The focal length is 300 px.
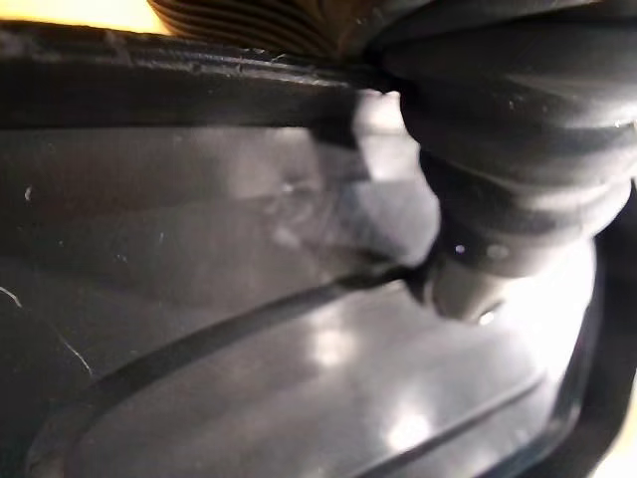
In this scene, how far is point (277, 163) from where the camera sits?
0.087 m

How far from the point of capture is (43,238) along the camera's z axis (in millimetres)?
71

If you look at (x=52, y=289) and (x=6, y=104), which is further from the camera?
(x=52, y=289)

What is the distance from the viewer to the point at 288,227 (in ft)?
0.308

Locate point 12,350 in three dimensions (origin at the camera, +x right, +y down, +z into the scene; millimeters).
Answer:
(-77, 25, 72)

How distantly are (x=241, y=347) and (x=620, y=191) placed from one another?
10.3cm

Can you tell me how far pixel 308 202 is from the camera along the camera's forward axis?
9.5 cm

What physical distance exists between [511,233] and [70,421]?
12.1cm

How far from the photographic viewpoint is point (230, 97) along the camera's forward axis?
0.207 ft

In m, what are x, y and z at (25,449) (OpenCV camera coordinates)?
(-0.079, 0.053, 0.076)

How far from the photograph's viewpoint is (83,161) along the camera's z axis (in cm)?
7.0

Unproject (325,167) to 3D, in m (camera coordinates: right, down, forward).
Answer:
(-0.001, -0.024, 0.093)

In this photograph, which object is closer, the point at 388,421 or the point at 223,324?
the point at 223,324

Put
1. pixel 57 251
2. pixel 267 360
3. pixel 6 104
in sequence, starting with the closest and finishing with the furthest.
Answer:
pixel 6 104 < pixel 57 251 < pixel 267 360

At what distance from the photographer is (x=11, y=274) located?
70mm

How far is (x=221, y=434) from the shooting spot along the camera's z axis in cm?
9.7

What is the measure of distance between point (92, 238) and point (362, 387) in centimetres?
10.1

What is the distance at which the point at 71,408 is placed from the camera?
0.261ft

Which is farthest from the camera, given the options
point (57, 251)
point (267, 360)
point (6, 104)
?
point (267, 360)

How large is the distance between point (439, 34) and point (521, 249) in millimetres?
48

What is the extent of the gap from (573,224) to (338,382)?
87mm

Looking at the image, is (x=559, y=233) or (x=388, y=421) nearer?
(x=559, y=233)

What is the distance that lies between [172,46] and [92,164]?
4.0cm
